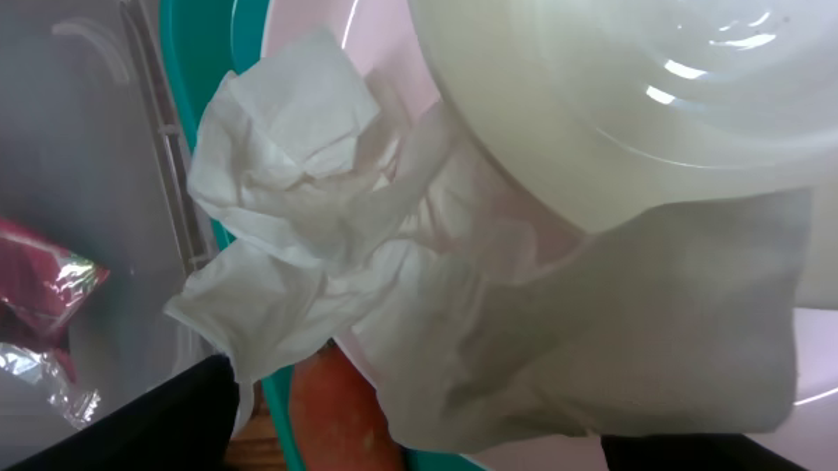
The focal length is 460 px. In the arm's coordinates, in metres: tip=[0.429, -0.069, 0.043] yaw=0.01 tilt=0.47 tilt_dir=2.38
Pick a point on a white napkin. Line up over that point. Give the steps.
White napkin: at (376, 221)
Spot straight below the gripper: (462, 321)
Offset right in the picture ≈ -0.008 m
Offset up in the picture ≈ 0.034 m
Picture right, in the arm's axes = (cos(yaw), sin(yaw)) = (cos(0.01), sin(0.01)) = (1.000, 0.010)
Picture up, in the arm's axes = (-sin(yaw), cos(yaw)) = (-0.010, 1.000)
Move = offset right × picture right + offset up × picture up = -0.008 × (1.000, 0.010) + 0.034 × (-0.010, 1.000) = (-0.008, 0.034) m
Target = tip + move = (0.429, -0.069) + (-0.008, 0.034) = (0.421, -0.035) m
Length of the move = √((-0.008)² + 0.034²) = 0.035 m
Lined up to begin with (within 0.02 m)? 0.035 ≥ 0.02, so no
